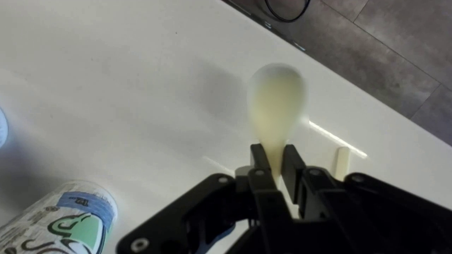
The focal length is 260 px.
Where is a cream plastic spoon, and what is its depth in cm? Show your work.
Position in the image: (277, 95)
Edge pixels: (249, 116), (295, 123)
Size in pixels = √((295 − 249)² + (123 − 116)²) = 47 px
Actual size ≈ 3.2 cm
Depth = focal length × actual size ÷ size in pixels = 260 × 3.2 ÷ 47 = 17.7 cm
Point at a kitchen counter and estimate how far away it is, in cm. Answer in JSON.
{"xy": [105, 88], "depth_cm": 20.2}
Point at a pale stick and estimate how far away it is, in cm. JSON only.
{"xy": [342, 163], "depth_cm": 21.6}
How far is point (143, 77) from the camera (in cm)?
19.8
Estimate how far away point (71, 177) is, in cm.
23.1
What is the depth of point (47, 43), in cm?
19.0
